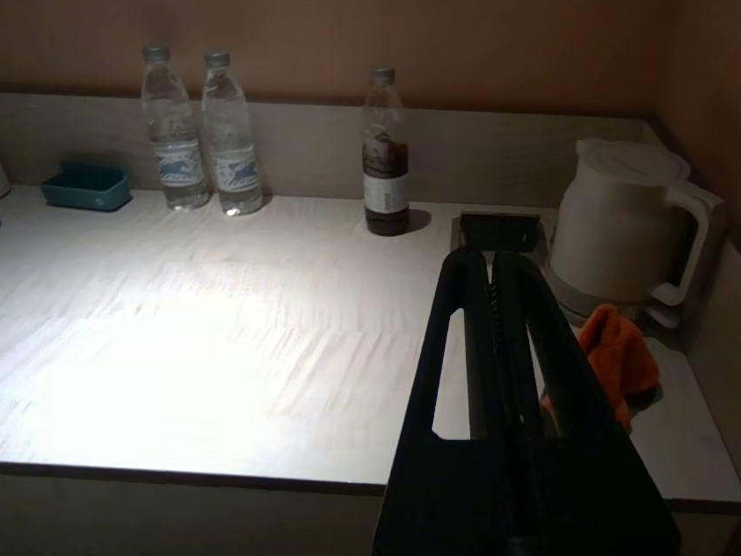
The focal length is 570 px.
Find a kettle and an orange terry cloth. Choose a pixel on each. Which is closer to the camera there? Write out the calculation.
Kettle: pixel (620, 227), depth ≈ 58.7 cm
Orange terry cloth: pixel (612, 343), depth ≈ 51.9 cm
Depths: 51.9 < 58.7
Closer: orange terry cloth
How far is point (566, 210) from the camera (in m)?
0.65
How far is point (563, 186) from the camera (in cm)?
88.3
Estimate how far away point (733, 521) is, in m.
0.50
